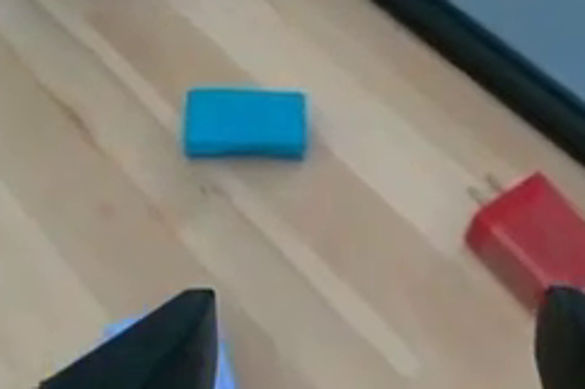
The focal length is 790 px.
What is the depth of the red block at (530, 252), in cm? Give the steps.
Actual span ≈ 4.7 cm
Edges: (503, 280), (573, 210)
Span in pixels = √((573 − 503)² + (280 − 210)²) = 99 px
Depth = focal length × actual span / span in pixels = 790 × 4.7 / 99 = 37.5 cm
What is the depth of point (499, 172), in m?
0.416
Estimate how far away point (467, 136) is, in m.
0.430
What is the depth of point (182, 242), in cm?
38.0
